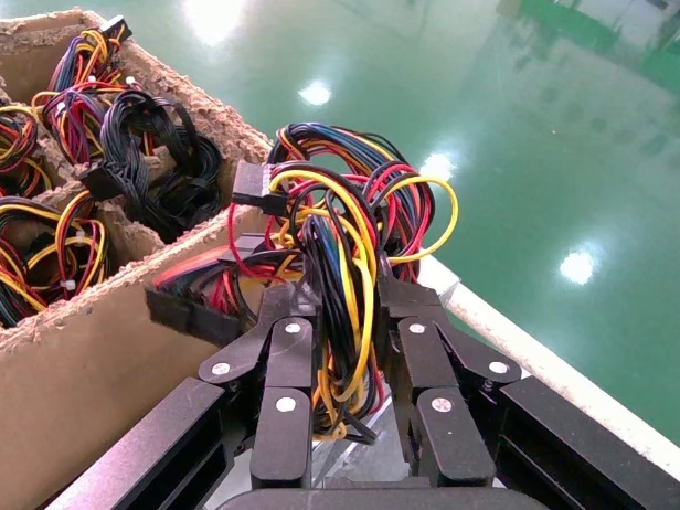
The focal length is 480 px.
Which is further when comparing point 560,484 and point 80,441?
point 80,441

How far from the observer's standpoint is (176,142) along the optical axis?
0.340 meters

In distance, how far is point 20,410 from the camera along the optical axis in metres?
0.225

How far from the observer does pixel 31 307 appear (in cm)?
26.2

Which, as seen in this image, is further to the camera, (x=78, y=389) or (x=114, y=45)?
(x=114, y=45)

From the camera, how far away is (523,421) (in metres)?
0.094

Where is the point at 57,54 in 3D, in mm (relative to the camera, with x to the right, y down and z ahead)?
(-237, -168, 392)

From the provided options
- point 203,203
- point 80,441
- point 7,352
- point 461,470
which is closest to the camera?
point 461,470

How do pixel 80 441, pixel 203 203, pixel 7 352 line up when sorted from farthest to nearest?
pixel 203 203
pixel 80 441
pixel 7 352

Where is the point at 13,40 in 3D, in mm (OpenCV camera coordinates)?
(-255, -168, 363)

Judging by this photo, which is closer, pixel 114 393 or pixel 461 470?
pixel 461 470

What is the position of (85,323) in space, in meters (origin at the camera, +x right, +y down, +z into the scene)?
(-0.126, 0.034, 0.230)

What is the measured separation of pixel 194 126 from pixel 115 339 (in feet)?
0.527

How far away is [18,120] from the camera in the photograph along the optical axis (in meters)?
0.312

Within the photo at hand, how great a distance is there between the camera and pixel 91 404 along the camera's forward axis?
263 mm

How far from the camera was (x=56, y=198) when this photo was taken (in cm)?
29.0

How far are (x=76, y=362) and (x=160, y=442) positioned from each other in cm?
19.0

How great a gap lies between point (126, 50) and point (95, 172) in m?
0.163

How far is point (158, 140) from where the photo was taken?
0.351 m

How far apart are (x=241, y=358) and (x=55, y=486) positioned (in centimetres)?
25.7

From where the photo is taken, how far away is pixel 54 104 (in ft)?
1.017

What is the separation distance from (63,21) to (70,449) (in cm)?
33.6

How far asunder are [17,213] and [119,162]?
0.064 m
